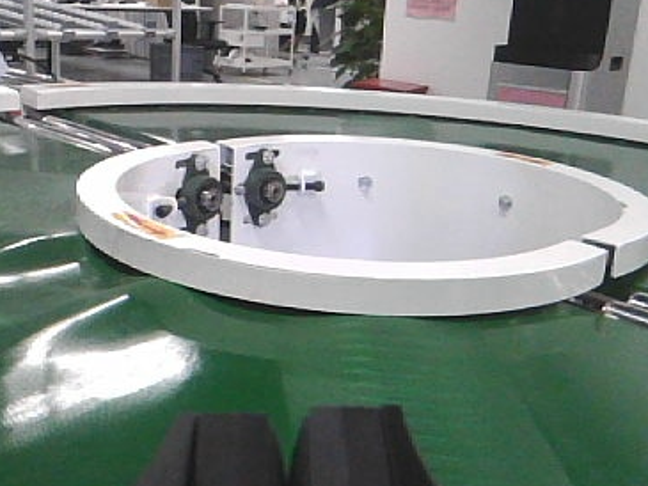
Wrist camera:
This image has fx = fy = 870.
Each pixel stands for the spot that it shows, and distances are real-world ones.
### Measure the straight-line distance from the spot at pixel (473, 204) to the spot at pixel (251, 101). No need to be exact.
63 cm

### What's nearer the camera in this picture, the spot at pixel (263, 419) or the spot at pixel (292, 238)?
The spot at pixel (263, 419)

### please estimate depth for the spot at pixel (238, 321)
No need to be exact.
65 cm

